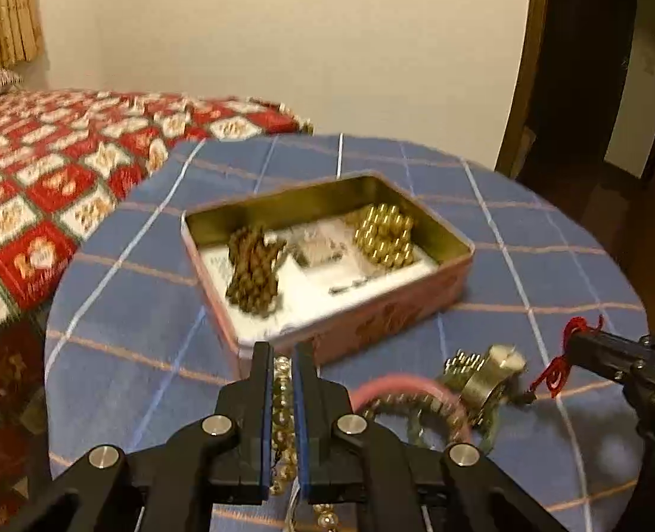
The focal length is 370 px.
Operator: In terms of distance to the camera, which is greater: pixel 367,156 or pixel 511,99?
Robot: Pixel 511,99
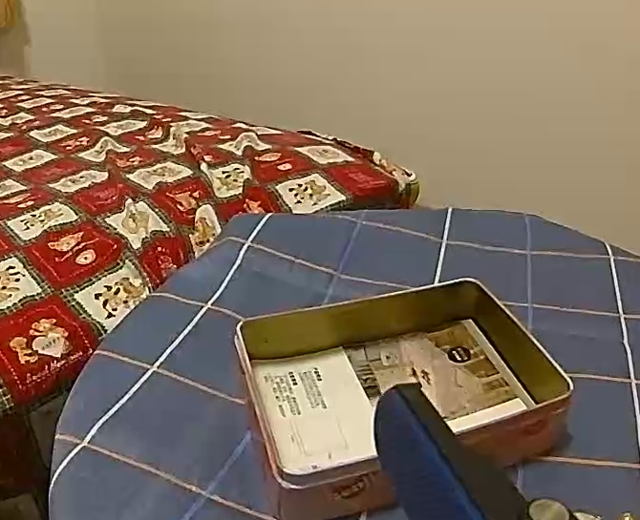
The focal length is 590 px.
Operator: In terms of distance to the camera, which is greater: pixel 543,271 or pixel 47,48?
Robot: Pixel 47,48
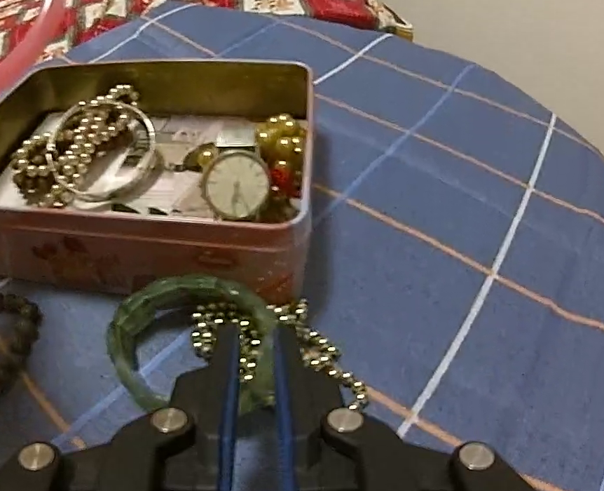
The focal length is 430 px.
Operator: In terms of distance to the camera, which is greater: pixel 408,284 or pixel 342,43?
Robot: Pixel 342,43
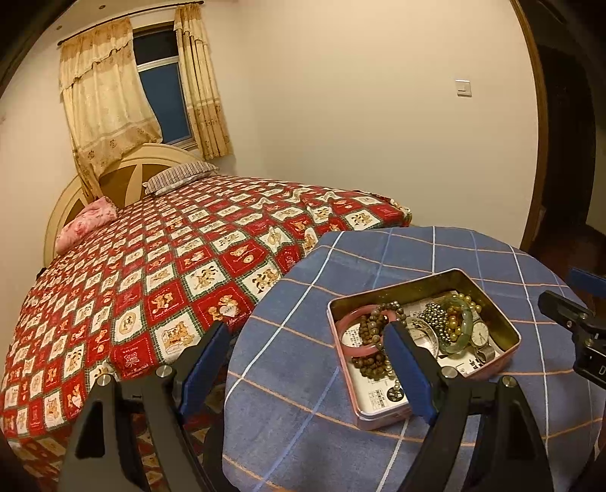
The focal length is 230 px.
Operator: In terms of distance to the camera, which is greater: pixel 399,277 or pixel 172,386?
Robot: Pixel 399,277
